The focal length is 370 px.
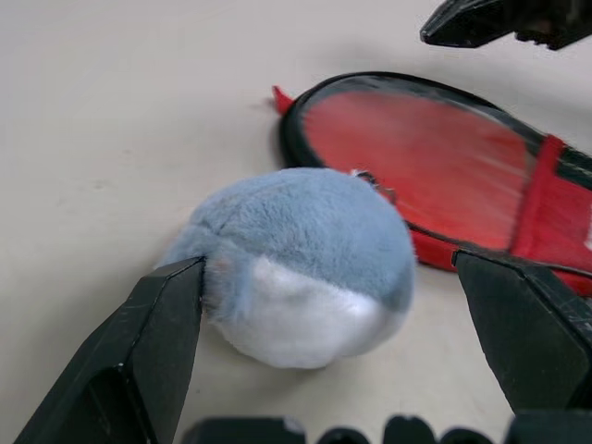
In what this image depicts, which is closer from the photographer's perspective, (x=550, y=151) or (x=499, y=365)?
(x=499, y=365)

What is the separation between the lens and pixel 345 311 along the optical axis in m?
0.10

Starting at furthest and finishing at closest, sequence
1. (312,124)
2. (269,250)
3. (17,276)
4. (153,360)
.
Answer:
(312,124)
(17,276)
(269,250)
(153,360)

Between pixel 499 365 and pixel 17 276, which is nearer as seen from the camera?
pixel 499 365

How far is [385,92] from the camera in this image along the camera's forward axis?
0.27m

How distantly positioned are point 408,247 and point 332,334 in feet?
0.12

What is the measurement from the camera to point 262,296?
93 mm

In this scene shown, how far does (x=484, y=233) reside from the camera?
18.4cm

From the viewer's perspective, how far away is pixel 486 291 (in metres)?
0.09

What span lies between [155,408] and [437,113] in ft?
0.85

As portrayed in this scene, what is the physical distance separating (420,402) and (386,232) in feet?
0.23

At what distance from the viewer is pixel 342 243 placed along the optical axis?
0.320ft

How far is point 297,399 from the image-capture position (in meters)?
0.13

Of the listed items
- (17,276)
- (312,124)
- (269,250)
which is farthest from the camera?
(312,124)

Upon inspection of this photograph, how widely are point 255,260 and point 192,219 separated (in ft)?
0.10

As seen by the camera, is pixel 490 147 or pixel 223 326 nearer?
pixel 223 326

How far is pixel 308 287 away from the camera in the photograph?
94mm

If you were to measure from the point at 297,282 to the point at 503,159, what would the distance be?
0.20 m

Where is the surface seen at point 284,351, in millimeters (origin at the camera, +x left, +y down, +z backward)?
(3, 35, -99)

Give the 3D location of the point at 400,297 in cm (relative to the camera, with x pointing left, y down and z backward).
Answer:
(-3.1, 2.2, -10.7)

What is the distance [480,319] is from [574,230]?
144 mm

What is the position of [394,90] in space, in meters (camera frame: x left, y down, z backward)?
(-0.073, -0.100, -0.271)

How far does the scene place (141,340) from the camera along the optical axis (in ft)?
0.21
